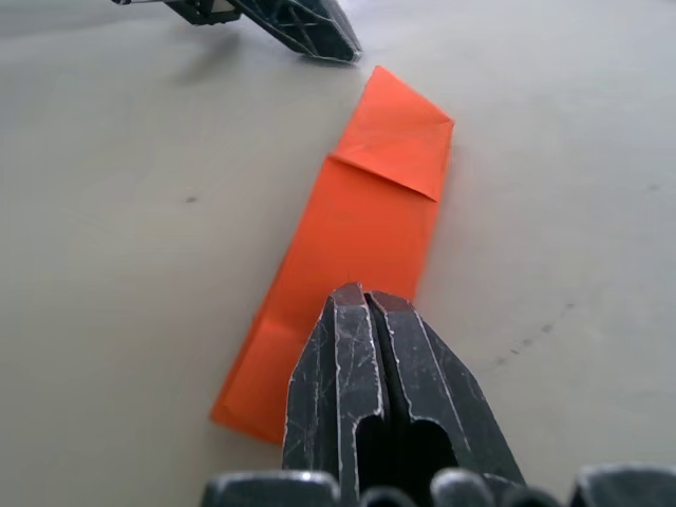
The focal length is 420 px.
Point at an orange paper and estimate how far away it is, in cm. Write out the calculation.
Pixel: (367, 222)
Endpoints: (292, 241), (413, 296)
Size in the image = √((413 − 292)² + (296 − 241)²) = 133 px
True size ≈ 3.6 cm
Distance from the camera = focal length × true size / size in the image = 420 × 3.6 / 133 = 11.4 cm
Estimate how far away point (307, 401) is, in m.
0.06
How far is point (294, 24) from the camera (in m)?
0.18
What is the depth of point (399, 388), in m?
0.06
